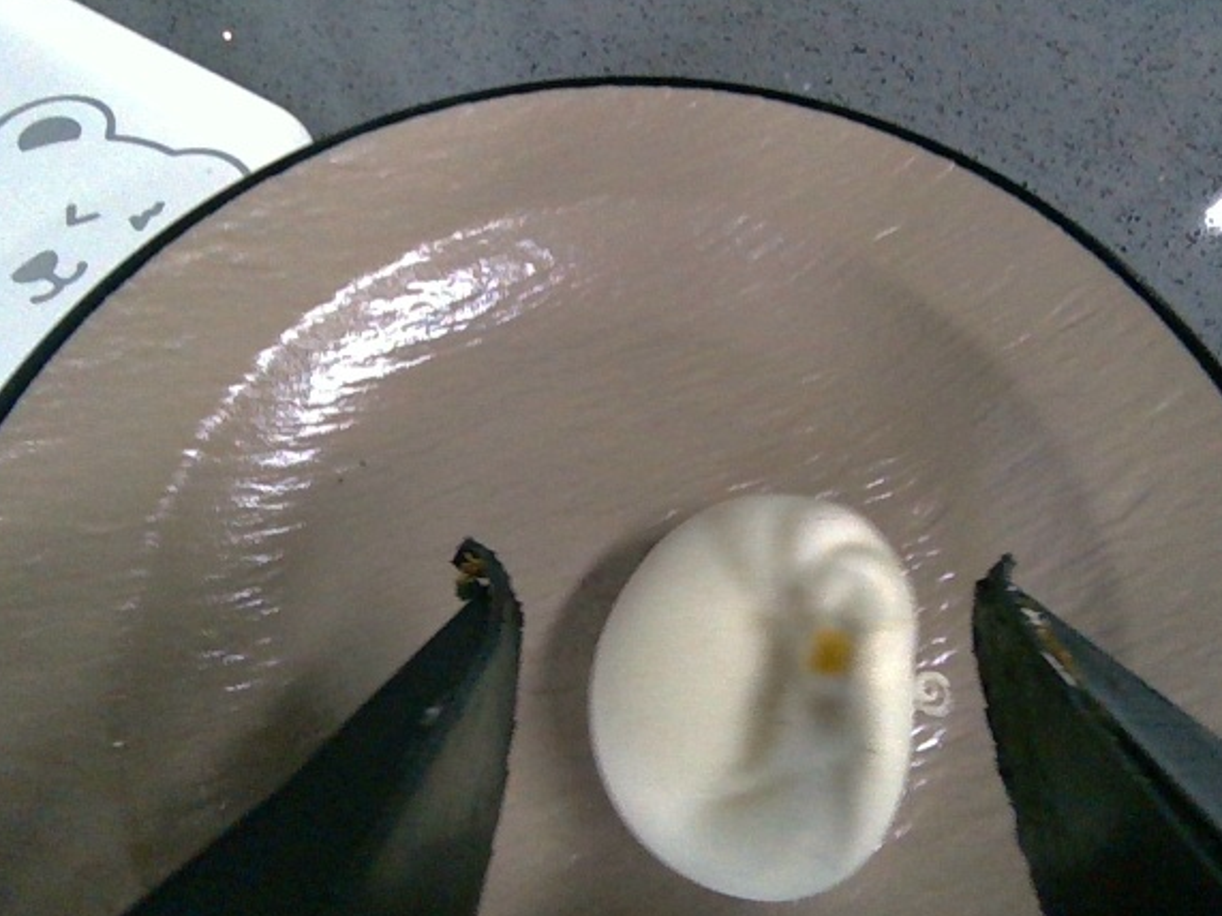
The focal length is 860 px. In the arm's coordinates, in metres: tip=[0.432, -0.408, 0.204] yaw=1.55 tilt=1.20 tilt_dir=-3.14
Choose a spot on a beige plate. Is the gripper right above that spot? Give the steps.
Beige plate: pixel (617, 287)
Where the gripper would land: (729, 669)
Offset right in the picture ~ -0.020 m
Offset up in the picture ~ 0.091 m
Picture right, in the arm's axes = (cos(yaw), sin(yaw)) = (cos(1.55), sin(1.55)) = (0.021, 1.000)
Picture up, in the arm's axes = (-sin(yaw), cos(yaw)) = (-1.000, 0.021)
Move = offset right * picture right + offset up * picture up = -0.020 * (0.021, 1.000) + 0.091 * (-1.000, 0.021) = (-0.091, -0.018) m
Goal = tip + move = (0.432, -0.408) + (-0.091, -0.018) = (0.341, -0.426) m
Length of the move = sqrt((-0.091)**2 + (-0.018)**2) = 0.093 m
Lined up (within 0.02 m)? 0.093 >= 0.02, so no
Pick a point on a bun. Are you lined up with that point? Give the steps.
Bun: pixel (750, 692)
Where the gripper would land: (729, 669)
Offset right in the picture ~ 0.002 m
Offset up in the picture ~ -0.004 m
Picture right, in the arm's axes = (cos(yaw), sin(yaw)) = (cos(1.55), sin(1.55)) = (0.021, 1.000)
Picture up, in the arm's axes = (-sin(yaw), cos(yaw)) = (-1.000, 0.021)
Move = offset right * picture right + offset up * picture up = 0.002 * (0.021, 1.000) + (-0.004) * (-1.000, 0.021) = (0.004, 0.002) m
Goal = tip + move = (0.432, -0.408) + (0.004, 0.002) = (0.436, -0.406) m
Length of the move = sqrt(0.004**2 + 0.002**2) = 0.004 m
Lined up (within 0.02 m)? 0.004 < 0.02, so yes
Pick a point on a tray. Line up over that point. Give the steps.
Tray: pixel (75, 180)
Where the gripper would land: (729, 669)
Offset right in the picture ~ -0.181 m
Offset up in the picture ~ 0.158 m
Picture right, in the arm's axes = (cos(yaw), sin(yaw)) = (cos(1.55), sin(1.55)) = (0.021, 1.000)
Picture up, in the arm's axes = (-sin(yaw), cos(yaw)) = (-1.000, 0.021)
Move = offset right * picture right + offset up * picture up = -0.181 * (0.021, 1.000) + 0.158 * (-1.000, 0.021) = (-0.162, -0.178) m
Goal = tip + move = (0.432, -0.408) + (-0.162, -0.178) = (0.270, -0.586) m
Length of the move = sqrt((-0.162)**2 + (-0.178)**2) = 0.241 m
Lined up to begin with (within 0.02 m)? 0.241 >= 0.02, so no
